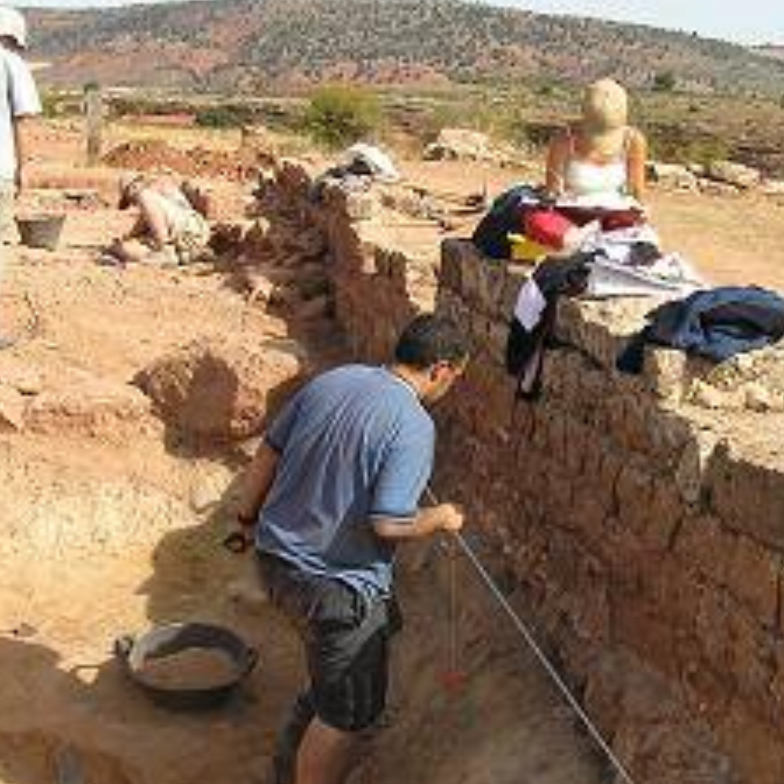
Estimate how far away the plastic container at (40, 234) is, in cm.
1066.4
